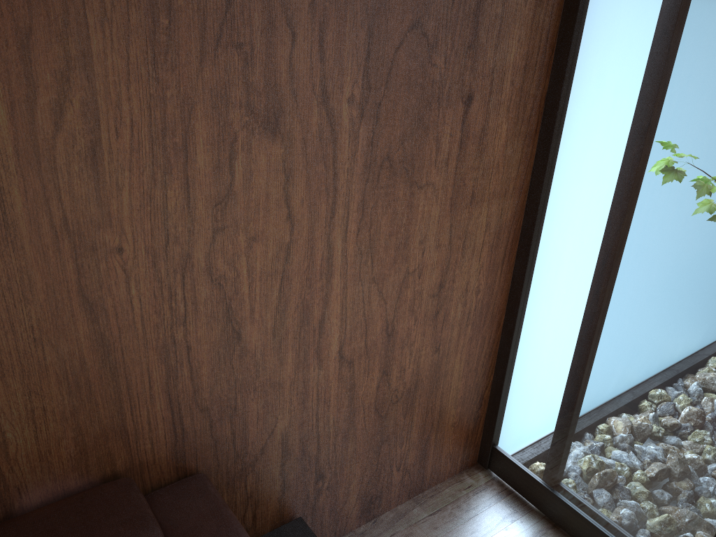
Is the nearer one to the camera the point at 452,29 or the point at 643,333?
the point at 452,29

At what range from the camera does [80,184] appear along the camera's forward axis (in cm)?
100

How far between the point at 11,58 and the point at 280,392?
0.87 metres

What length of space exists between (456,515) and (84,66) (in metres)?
1.61

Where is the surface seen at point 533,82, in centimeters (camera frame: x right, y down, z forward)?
(42, -48, 156)

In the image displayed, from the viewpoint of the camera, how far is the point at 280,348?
4.57 ft

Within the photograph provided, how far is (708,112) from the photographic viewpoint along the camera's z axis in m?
1.32

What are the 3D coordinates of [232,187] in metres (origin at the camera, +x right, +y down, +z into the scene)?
(-0.25, -0.16, 1.16)

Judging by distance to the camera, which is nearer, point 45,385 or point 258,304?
point 45,385

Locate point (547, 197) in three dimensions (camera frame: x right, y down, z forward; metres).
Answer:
(0.49, -0.20, 1.69)

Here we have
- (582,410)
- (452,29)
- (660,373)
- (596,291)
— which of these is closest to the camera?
(452,29)

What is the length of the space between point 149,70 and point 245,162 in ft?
0.77

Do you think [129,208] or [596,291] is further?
[596,291]

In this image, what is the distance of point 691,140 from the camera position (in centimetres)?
136

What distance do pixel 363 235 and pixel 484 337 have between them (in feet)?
2.12

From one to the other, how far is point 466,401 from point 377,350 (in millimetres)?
495

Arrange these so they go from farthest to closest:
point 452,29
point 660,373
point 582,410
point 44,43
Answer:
point 582,410, point 660,373, point 452,29, point 44,43

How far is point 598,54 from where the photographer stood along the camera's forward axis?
149cm

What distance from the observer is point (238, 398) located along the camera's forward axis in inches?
54.0

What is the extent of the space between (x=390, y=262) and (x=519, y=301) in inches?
20.7

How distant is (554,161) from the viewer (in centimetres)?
165

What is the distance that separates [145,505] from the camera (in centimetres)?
117

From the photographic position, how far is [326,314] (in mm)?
1438
